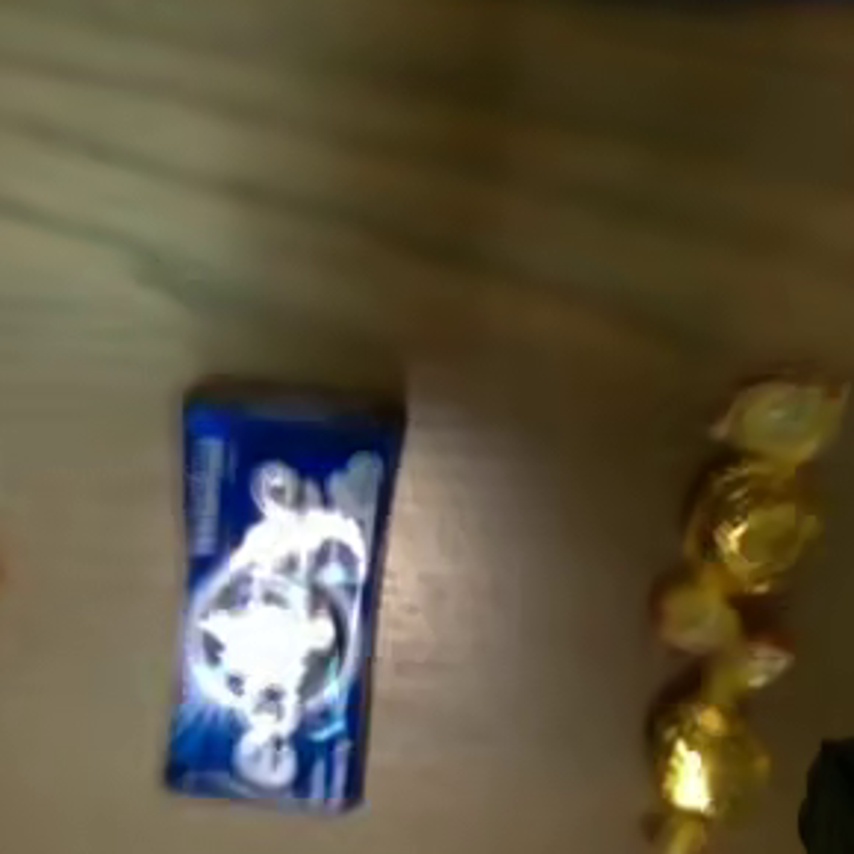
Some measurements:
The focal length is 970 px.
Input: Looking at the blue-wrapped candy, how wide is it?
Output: 0.036 m
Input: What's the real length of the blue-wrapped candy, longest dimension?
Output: 0.080 m
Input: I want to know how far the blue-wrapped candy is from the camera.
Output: 0.174 m
